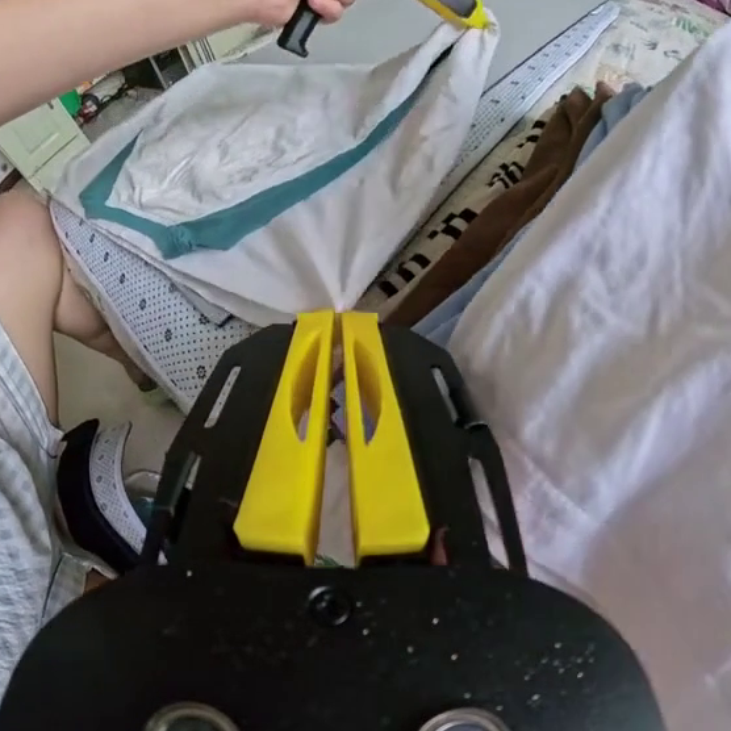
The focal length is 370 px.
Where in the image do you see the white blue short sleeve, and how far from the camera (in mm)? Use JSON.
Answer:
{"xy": [268, 171], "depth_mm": 350}

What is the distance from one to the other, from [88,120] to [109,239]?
8.589ft

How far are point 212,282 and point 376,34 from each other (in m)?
0.54

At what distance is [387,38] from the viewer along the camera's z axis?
461 millimetres

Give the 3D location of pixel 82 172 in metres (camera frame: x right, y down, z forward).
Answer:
(-0.444, -0.294, 0.419)

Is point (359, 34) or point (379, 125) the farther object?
point (359, 34)

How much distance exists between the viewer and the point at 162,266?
1.078ft

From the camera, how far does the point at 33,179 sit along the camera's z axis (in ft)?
4.66

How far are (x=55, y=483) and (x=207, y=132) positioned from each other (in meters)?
0.55

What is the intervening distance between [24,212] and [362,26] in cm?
67.7

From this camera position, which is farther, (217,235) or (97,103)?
(97,103)

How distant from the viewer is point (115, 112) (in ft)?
5.76

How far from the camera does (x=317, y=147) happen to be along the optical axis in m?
0.35

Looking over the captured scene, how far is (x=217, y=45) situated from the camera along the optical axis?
1.72 metres

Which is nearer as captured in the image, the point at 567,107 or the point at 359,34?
the point at 567,107

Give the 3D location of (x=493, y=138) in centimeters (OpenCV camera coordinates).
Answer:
(14.3, -23.8, 33.8)

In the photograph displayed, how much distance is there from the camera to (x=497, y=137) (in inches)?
13.28

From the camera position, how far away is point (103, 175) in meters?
0.40
